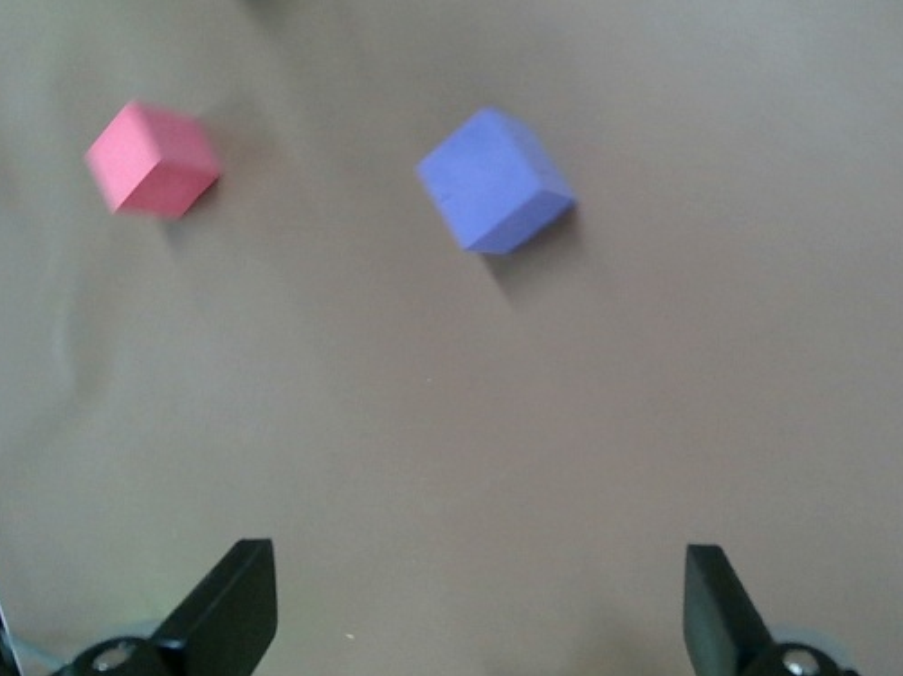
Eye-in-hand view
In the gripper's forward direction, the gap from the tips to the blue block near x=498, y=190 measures 10 inches.
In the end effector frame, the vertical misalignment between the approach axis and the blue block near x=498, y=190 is 4 inches up.
